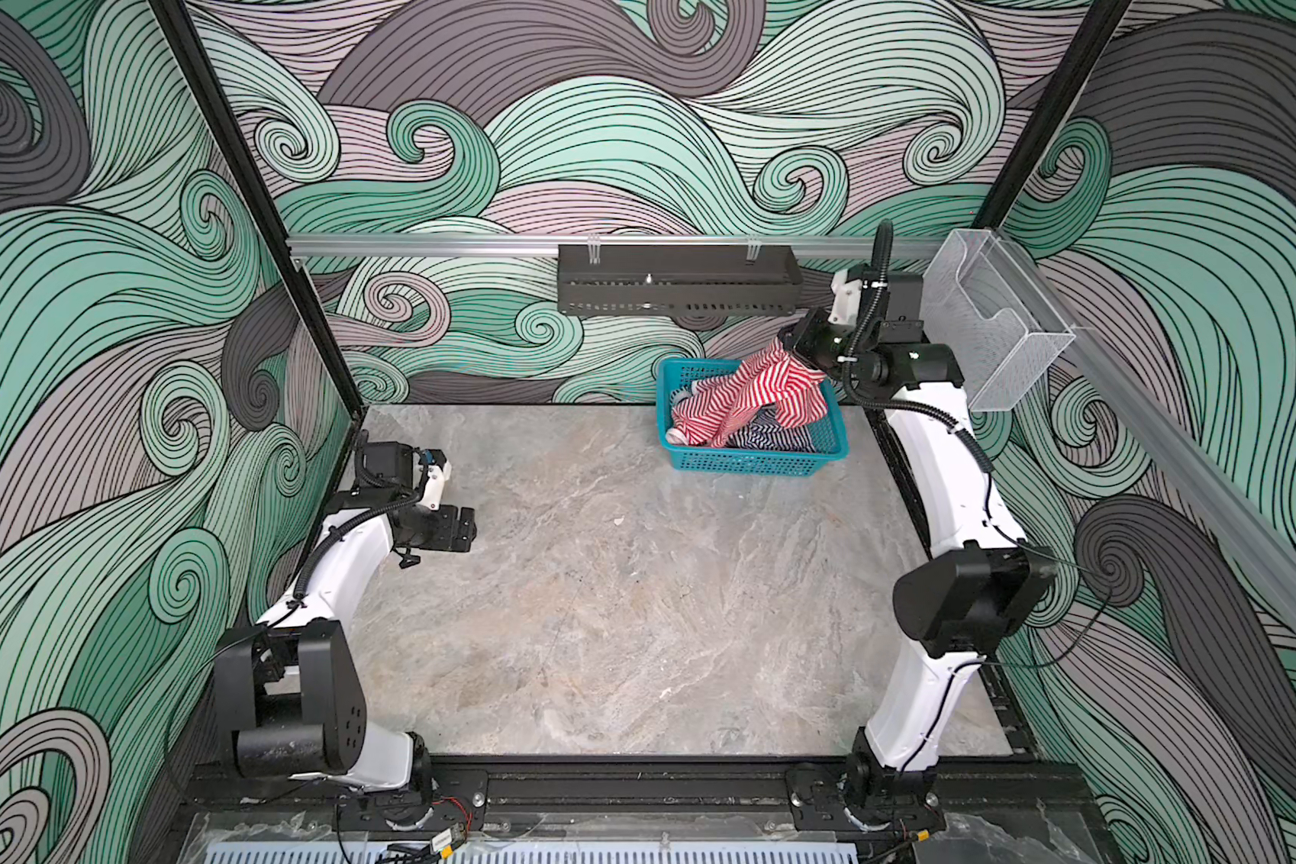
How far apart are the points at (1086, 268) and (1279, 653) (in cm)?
50.1
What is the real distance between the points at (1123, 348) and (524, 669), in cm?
93.1
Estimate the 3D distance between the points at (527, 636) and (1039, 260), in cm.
98.7
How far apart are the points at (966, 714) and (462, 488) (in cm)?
91.6
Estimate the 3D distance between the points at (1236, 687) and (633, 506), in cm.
78.6
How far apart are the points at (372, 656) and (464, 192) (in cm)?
76.6
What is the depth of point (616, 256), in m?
0.96
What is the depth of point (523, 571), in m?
0.98
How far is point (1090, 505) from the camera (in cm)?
76.3
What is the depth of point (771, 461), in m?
1.07
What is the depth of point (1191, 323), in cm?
63.2
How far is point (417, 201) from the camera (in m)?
0.93
